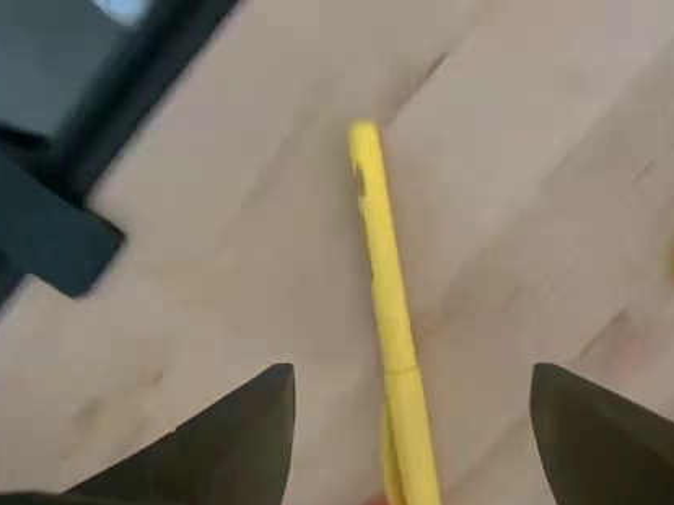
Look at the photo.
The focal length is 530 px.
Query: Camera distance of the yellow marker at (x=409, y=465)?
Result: ~16.5 cm
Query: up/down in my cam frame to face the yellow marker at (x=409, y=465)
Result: down
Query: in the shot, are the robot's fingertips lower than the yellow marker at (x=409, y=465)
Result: no
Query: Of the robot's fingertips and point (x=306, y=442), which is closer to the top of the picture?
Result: the robot's fingertips
